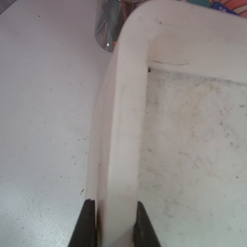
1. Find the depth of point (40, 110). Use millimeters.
317
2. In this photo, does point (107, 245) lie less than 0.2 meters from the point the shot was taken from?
Yes
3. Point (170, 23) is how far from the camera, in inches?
2.9
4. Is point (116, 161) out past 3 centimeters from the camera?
Yes
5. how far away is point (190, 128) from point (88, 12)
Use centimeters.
36.2
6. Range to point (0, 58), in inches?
12.2
